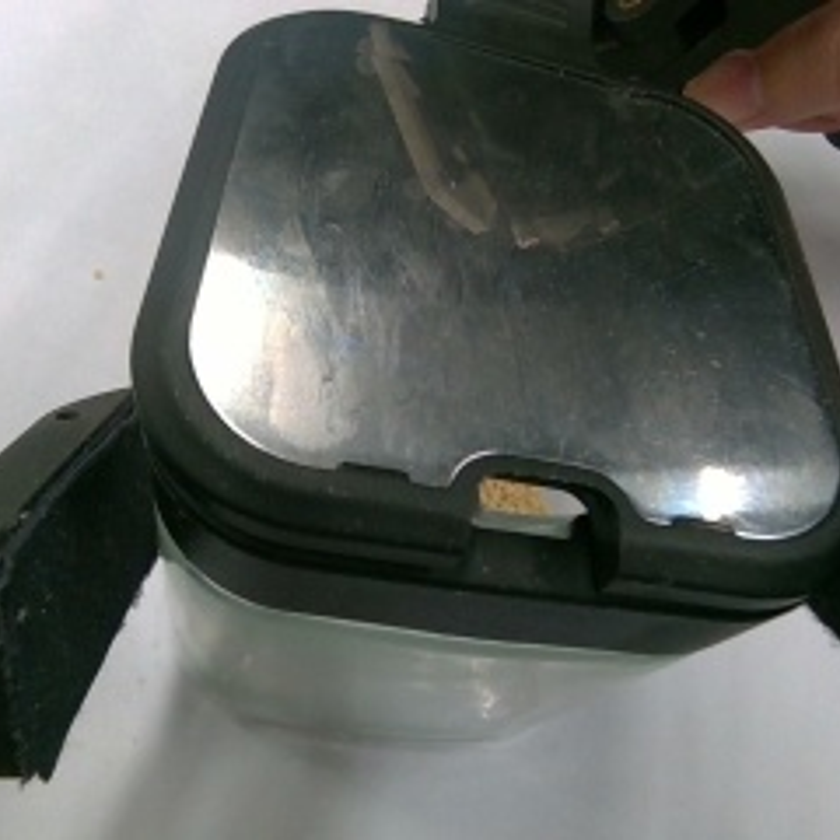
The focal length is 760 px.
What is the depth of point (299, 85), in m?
0.085
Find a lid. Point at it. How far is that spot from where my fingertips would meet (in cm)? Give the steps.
Where the fingertips would meet: at (452, 433), depth ≈ 11.2 cm
Lid: at (481, 288), depth ≈ 7.6 cm
Forward = object depth - fingertip depth = 7.6 - 11.2 = -3.6 cm
Right of the fingertips ≈ 0.0 cm
Down from the fingertips ≈ -1.5 cm
Distance = √(forward² + right² + down²) = √((-3.6)² + 0.0² + (-1.5)²) = 3.9 cm
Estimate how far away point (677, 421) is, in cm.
7.3
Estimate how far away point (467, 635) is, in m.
0.076
